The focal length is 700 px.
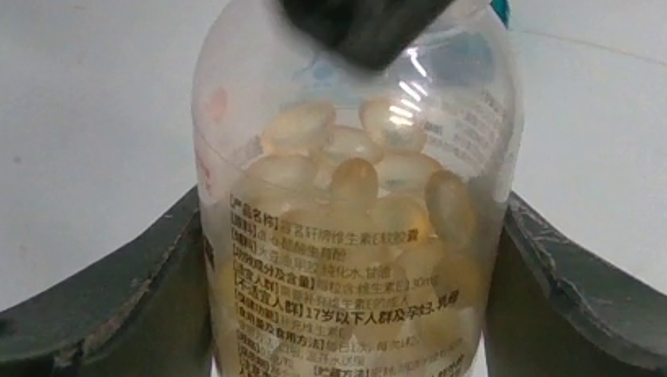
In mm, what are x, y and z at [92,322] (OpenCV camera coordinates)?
(-26, 14, 80)

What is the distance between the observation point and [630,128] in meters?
0.310

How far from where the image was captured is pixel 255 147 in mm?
100

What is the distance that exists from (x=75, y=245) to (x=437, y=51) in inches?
13.99

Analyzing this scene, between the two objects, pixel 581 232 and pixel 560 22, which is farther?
pixel 560 22

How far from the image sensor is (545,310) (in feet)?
0.310

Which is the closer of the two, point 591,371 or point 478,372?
point 591,371

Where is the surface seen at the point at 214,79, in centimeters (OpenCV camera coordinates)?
(-1.7, -1.6, 10.3)

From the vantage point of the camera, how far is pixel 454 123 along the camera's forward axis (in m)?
0.095

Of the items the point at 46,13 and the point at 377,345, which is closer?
the point at 377,345

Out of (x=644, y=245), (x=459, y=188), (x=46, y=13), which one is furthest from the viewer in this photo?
(x=46, y=13)

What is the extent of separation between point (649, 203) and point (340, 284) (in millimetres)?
240

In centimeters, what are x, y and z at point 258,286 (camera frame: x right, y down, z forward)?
(-1.1, 1.4, 10.9)

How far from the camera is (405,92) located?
9.2cm

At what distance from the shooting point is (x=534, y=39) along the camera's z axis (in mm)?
337

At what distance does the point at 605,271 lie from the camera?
0.312 ft

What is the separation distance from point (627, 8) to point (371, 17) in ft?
0.976

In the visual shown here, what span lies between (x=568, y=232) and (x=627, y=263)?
2.7 centimetres

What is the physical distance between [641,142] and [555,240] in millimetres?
228

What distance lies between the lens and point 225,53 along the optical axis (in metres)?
0.102

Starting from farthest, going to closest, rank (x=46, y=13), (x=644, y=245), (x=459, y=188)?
(x=46, y=13) → (x=644, y=245) → (x=459, y=188)

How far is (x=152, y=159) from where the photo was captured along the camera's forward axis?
1.321 feet

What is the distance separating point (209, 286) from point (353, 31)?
2.42 inches
